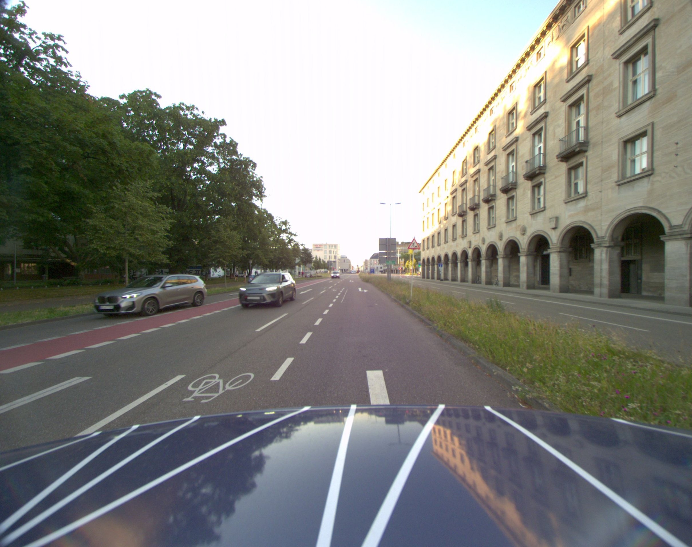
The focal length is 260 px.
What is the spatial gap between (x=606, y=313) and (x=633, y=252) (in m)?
10.0

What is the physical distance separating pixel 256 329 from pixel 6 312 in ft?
41.0

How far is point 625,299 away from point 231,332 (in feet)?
67.1

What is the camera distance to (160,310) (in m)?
10.9

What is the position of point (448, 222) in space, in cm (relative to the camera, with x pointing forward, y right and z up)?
(4141, 1652, 811)

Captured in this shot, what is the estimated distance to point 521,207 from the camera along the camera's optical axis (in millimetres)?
22837

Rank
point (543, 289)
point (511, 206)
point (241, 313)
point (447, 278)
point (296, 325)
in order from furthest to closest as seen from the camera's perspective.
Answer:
point (447, 278) > point (511, 206) > point (543, 289) > point (241, 313) > point (296, 325)

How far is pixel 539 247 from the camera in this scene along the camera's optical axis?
2506 centimetres

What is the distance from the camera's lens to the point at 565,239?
18.1 meters

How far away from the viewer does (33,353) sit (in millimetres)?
6034

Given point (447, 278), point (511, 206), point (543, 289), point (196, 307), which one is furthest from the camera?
point (447, 278)

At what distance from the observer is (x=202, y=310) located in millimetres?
12474

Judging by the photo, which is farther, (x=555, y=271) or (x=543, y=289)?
(x=543, y=289)

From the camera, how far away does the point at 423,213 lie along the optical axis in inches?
2255

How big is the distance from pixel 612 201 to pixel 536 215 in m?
6.40

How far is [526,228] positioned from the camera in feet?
72.4

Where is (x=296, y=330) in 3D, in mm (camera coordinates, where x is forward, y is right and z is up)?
(7518, -1414, -1645)

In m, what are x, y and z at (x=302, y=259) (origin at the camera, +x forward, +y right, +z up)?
(63.10, -10.45, 3.36)

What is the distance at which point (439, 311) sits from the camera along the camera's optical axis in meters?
7.64

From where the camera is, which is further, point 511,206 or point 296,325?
point 511,206

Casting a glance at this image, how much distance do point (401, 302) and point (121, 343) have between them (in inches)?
369

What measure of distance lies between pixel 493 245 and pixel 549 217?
8825mm

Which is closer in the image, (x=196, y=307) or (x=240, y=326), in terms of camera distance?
(x=240, y=326)
